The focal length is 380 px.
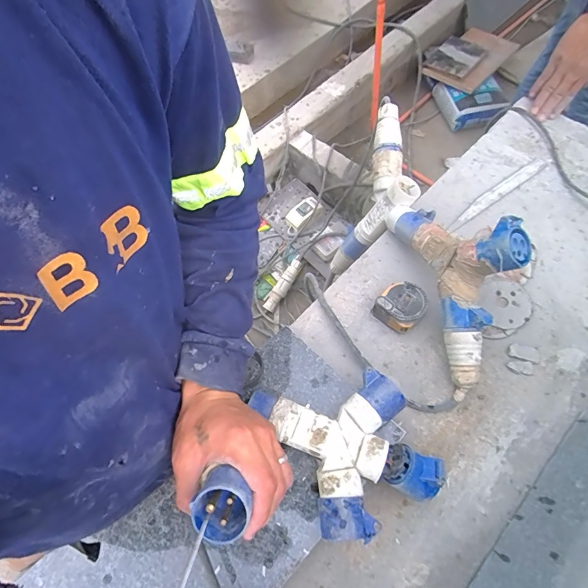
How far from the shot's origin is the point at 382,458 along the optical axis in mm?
424

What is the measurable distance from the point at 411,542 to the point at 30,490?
0.419 meters

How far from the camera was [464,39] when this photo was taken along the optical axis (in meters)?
1.645

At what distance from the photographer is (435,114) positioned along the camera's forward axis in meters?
1.650

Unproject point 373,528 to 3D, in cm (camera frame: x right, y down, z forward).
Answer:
(8.5, 25.2, 40.3)

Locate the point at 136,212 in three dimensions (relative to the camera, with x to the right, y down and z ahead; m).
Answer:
(-0.092, -0.047, 0.218)

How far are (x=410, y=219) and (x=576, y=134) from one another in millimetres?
408

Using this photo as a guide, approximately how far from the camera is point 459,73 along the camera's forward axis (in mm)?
1532

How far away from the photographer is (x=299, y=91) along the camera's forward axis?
6.143ft

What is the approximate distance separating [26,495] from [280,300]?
1128 mm

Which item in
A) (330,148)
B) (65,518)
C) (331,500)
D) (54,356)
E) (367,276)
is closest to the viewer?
(54,356)

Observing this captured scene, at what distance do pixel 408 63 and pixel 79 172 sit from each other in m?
1.863

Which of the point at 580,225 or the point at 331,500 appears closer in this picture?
the point at 331,500

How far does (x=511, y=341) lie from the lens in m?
0.551

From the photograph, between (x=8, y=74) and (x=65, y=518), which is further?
(x=65, y=518)

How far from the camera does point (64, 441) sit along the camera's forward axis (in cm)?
23.5

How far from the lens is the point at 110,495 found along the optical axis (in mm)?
312

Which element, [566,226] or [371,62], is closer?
[566,226]

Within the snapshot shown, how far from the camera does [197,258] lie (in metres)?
0.373

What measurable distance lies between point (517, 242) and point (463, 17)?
6.731 ft

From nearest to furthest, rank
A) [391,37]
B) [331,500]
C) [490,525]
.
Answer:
[331,500] < [490,525] < [391,37]

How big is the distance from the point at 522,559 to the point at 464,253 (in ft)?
1.151

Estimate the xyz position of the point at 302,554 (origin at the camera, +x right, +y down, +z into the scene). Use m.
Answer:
(0.009, 0.298, 0.429)
